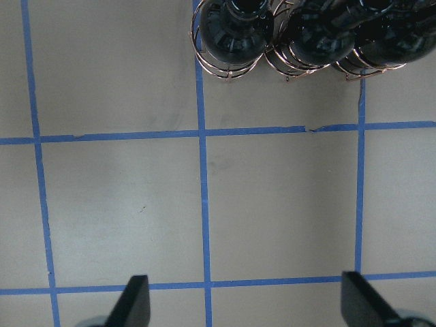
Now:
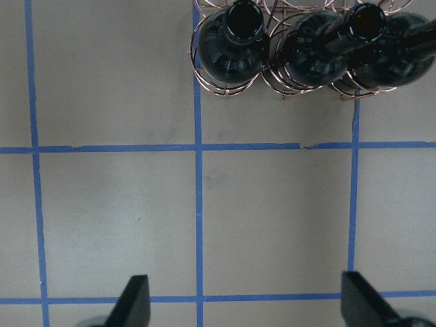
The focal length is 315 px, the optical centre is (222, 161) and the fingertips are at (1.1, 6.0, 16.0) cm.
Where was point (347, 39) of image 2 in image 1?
[356, 11]
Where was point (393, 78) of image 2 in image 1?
[402, 54]
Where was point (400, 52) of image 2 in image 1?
[410, 25]
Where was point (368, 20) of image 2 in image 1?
out of view
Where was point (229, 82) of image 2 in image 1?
[232, 62]
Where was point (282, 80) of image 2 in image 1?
[286, 60]
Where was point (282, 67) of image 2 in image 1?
[286, 47]
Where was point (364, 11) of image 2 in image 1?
out of view
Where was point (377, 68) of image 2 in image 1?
[385, 44]
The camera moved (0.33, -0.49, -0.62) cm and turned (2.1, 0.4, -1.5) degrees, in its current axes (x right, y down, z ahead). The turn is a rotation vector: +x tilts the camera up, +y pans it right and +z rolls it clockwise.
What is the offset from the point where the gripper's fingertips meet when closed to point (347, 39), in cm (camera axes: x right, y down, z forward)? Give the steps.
In image 1: (356, 11)
Lens distortion: small
Corrected for the turn = (356, 11) rotated by (-2.1, -0.4, 1.5) degrees = (355, 29)
Parallax in y = 29 - 39 = -10 px
Pixels from centre = 29 - 161 = -132 px
Depth = (focal length · move down - pixels from centre · move ahead) / parallax = (315 · (-0.49) - (-132) · (-0.62)) / (-10) = (-154.35 - 81.84) / (-10) = -236.19 / (-10) = 23.6 cm
Right of the camera = (x - centre x) · depth / focal length = (347 - 222) · 23.6 / 315 = 9.4 cm
Down from the camera = (y - centre y) · depth / focal length = (39 - 161) · 23.6 / 315 = -9.1 cm
From the fingertips = (right, down, depth) - fingertips = (9.4, -9.1, 23.6) - (1.1, 6.0, 16.0) = (8.3, -15.1, 7.6) cm
If I closed now, would that point be between the fingertips? no
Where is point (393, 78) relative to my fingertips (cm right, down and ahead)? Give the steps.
In image 1: (402, 54)
Lens distortion: small
Corrected for the turn = (402, 54) rotated by (-2.1, -0.4, 1.5) degrees = (400, 72)
Parallax in x = 400 - 393 = 7 px, too small to triangulate
Estimated depth ≈ 30.9 cm
Right of the camera = (x - centre x) · depth / focal length = (393 - 222) · 30.9 / 315 = 16.8 cm
Down from the camera = (y - centre y) · depth / focal length = (78 - 161) · 30.9 / 315 = -8.1 cm
From the fingertips = (right, down, depth) - fingertips = (16.8, -8.1, 30.9) - (1.1, 6.0, 16.0) = (15.7, -14.1, 14.9) cm
If I closed now, would that point be between the fingertips? no
